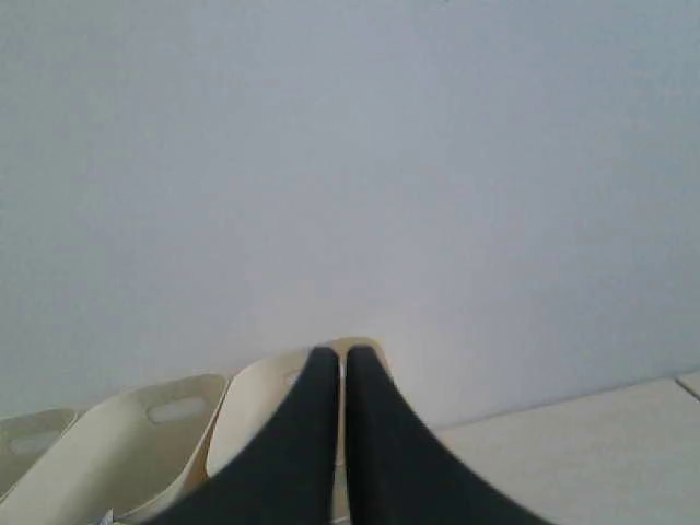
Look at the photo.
From this vantage point, how far off is the surface at x=36, y=219?
Answer: 62.7 centimetres
How far would I have to move to get from the surface at x=177, y=439 to the surface at x=300, y=39 in a straight line?
Answer: 50.3 centimetres
Are the camera and the surface at x=300, y=39 separated by more than 96 centimetres?
Answer: no
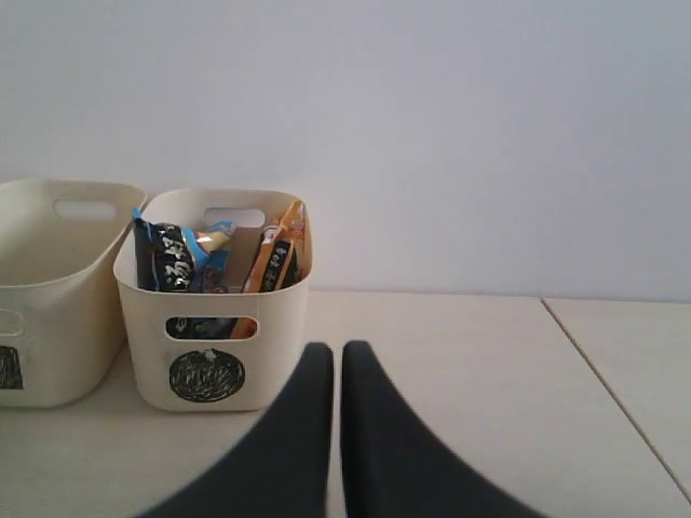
From this vantage point, how far off is the surface at x=211, y=426?
Answer: 50.1 centimetres
How far would I have to move to get from the surface at x=376, y=334 to the surface at x=249, y=495 in a straight line?
Answer: 60.1 centimetres
Are the camera and the surface at x=301, y=145 separated by more than 30 centimetres?
Answer: yes
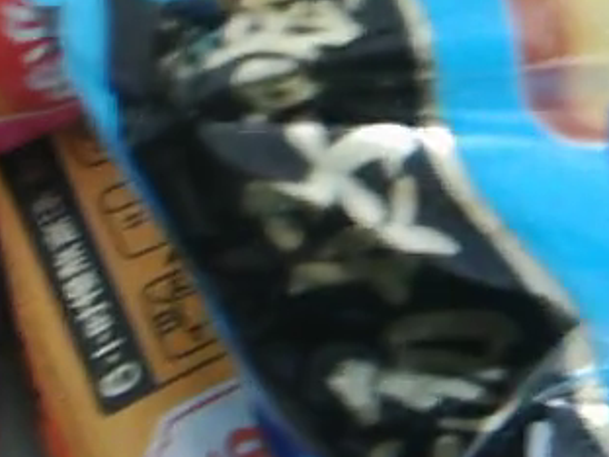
From this vantage point, how far off is the surface at x=289, y=284?
Answer: 12.4 centimetres
How far would I have to move to get from the surface at x=289, y=284 to the surface at x=65, y=319 in a straight line?
Answer: 7.7 centimetres
Are the camera and the surface at x=541, y=206 separated by more than 9 centimetres?
Answer: yes
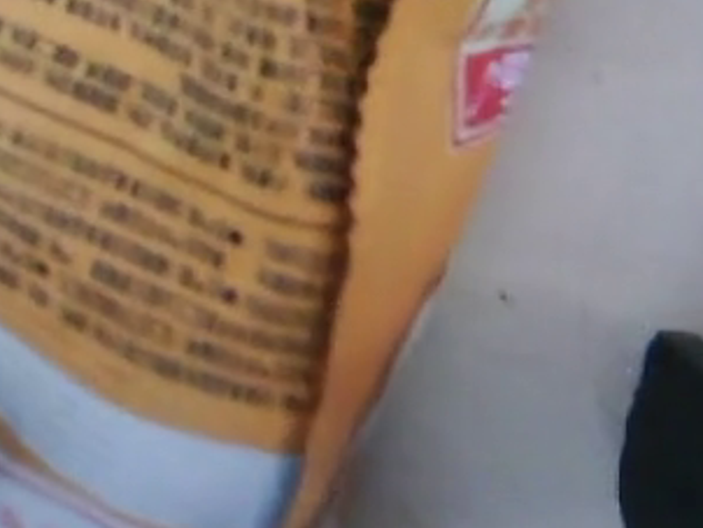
From this vantage point, how far off is the surface at x=585, y=377?
Answer: 12.9 centimetres
How far would I have to move to get from the surface at x=627, y=326 to the surface at x=687, y=219 in a straight line?
Answer: 1.3 centimetres
Are the camera and the surface at x=676, y=163 separated by more than 8.6 centimetres?
Answer: yes
